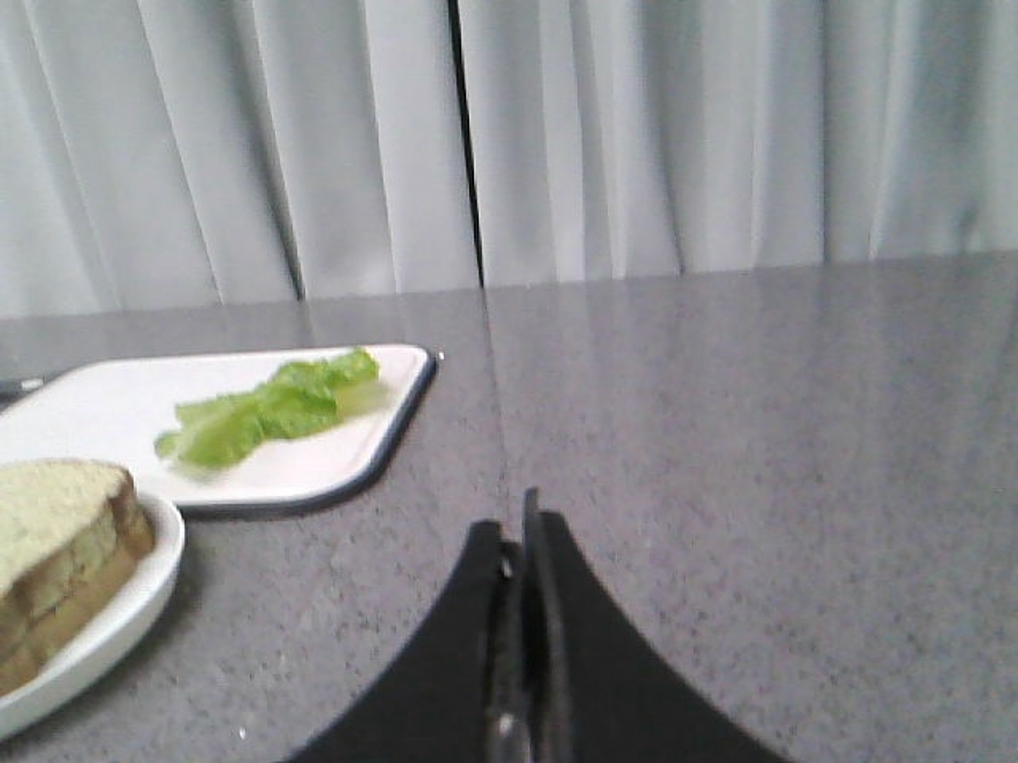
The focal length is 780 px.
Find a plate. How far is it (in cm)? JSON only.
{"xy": [43, 695], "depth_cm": 27.7}
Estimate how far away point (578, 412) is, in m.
0.49
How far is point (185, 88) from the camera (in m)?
0.75
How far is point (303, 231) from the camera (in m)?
0.80
